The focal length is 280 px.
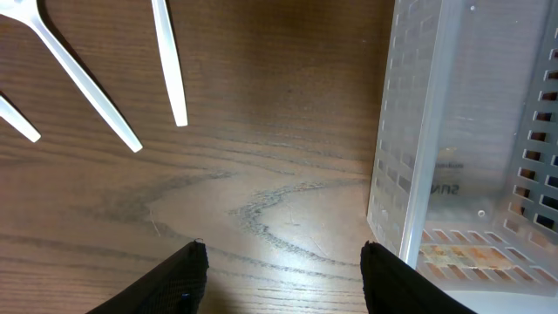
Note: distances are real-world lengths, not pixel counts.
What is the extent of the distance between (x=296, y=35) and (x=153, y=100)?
0.110 meters

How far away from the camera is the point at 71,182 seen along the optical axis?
0.689 ft

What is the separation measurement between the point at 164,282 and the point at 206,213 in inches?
6.08

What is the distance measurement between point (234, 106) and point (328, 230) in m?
0.119

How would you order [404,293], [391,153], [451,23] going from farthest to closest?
[391,153], [451,23], [404,293]

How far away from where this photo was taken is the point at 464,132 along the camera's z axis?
20.8 cm

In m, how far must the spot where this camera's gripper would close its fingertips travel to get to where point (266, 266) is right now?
0.145

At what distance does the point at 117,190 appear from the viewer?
0.696 feet

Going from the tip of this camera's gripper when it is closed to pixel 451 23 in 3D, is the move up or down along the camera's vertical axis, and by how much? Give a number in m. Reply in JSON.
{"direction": "up", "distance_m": 0.089}

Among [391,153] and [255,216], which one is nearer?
[391,153]

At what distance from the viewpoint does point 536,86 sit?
0.197m

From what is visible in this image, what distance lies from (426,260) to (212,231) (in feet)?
0.498

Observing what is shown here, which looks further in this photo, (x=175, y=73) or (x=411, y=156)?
(x=175, y=73)

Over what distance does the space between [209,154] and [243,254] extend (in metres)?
0.085

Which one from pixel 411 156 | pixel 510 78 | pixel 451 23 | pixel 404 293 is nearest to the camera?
pixel 404 293

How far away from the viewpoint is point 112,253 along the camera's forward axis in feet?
0.734

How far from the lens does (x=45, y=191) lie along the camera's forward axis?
0.211 metres

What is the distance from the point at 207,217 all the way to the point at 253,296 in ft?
0.258

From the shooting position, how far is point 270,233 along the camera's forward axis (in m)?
0.223

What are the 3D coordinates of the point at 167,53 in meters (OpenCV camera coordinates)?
(-0.077, -0.071, 0.191)

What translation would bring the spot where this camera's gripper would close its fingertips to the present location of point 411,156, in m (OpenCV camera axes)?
(0.064, -0.034, 0.041)

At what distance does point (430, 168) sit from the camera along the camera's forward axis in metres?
0.126

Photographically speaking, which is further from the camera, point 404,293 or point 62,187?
point 62,187

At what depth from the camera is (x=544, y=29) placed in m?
0.192

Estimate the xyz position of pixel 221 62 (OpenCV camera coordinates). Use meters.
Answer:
(-0.041, -0.065, 0.194)

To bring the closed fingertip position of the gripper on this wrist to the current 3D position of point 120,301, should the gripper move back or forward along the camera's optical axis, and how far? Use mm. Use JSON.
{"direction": "back", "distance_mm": 37}

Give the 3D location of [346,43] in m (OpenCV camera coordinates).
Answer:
(0.044, -0.078, 0.193)
